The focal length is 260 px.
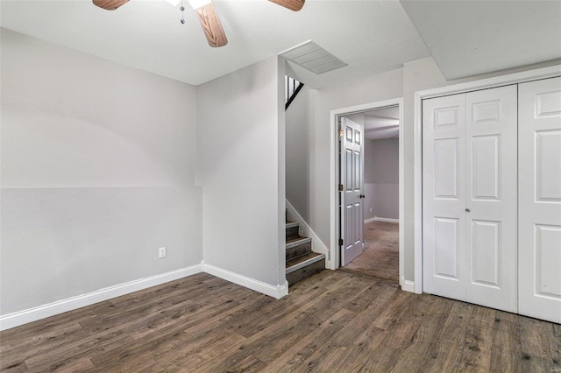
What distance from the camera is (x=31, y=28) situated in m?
2.32

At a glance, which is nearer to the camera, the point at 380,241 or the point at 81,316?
the point at 81,316

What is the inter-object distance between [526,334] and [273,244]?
88.7 inches

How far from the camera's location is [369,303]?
2.69m

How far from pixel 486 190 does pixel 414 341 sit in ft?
5.25

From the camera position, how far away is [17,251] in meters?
2.33

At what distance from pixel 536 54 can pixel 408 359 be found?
2.58 metres

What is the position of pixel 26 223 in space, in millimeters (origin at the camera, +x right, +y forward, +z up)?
(-2295, 2377, -337)

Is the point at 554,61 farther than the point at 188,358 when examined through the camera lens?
Yes

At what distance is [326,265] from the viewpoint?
3.76 meters

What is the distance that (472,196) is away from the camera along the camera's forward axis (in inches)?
104

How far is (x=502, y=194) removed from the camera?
248cm

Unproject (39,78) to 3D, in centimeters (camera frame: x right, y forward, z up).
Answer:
(-229, 249, 102)

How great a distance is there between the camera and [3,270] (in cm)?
227

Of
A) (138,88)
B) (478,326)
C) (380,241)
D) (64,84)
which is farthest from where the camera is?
(380,241)

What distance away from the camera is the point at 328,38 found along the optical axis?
8.04ft

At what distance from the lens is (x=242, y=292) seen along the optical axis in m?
3.02

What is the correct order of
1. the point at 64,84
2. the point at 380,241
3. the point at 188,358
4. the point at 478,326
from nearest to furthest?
the point at 188,358 → the point at 478,326 → the point at 64,84 → the point at 380,241

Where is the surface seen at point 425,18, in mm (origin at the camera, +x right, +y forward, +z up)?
(904, 1639, 1046)

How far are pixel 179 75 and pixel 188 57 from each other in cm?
59

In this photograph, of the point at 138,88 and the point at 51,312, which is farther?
the point at 138,88

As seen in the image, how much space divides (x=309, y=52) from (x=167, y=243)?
112 inches

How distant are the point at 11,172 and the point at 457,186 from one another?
423 centimetres
